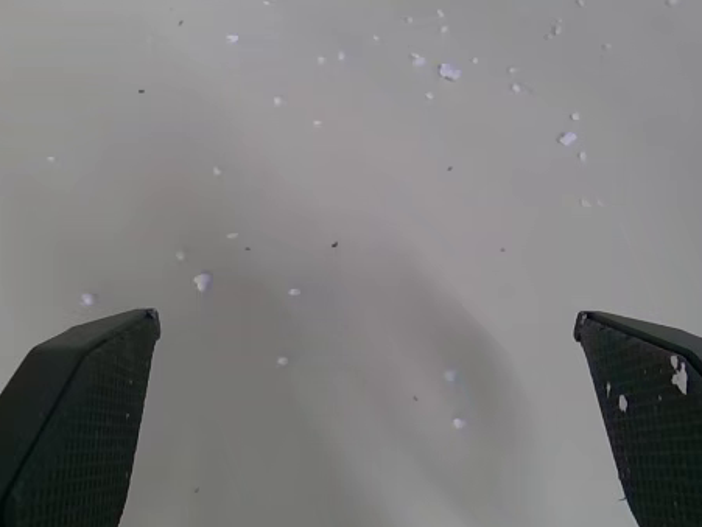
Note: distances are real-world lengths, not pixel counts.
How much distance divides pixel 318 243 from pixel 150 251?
0.146ft

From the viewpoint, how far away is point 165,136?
17.4cm

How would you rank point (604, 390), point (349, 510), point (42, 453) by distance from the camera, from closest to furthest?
point (42, 453) → point (604, 390) → point (349, 510)

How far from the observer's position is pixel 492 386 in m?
0.16

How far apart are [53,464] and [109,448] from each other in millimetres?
16

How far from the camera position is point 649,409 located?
0.09m

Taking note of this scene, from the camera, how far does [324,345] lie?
0.16m

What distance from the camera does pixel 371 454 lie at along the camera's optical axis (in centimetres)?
14.6

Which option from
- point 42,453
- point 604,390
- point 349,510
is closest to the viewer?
point 42,453

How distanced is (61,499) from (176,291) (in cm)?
9.4

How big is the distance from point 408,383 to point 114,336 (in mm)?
88

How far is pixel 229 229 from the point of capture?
0.17 metres

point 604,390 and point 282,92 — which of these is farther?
point 282,92

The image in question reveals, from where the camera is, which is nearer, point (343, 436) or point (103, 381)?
point (103, 381)

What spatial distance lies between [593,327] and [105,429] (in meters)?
0.07

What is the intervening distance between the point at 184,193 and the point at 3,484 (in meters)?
0.12

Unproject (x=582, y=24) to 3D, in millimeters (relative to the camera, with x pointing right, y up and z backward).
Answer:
(81, 84, -221)

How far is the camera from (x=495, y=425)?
0.15m

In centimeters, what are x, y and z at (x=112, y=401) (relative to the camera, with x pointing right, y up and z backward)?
(-3.2, -1.9, -8.1)

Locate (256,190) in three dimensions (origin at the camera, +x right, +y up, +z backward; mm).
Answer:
(-27, 20, -172)

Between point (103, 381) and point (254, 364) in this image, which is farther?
point (254, 364)

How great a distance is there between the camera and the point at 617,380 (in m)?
0.09

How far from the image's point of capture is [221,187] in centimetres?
17.0
